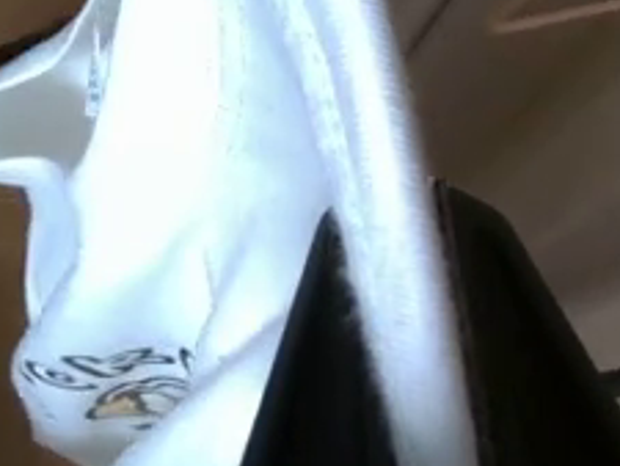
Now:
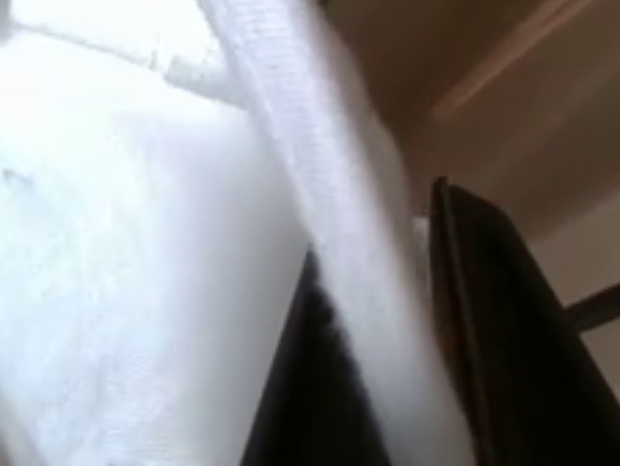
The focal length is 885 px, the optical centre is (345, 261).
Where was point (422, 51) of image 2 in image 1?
[520, 94]
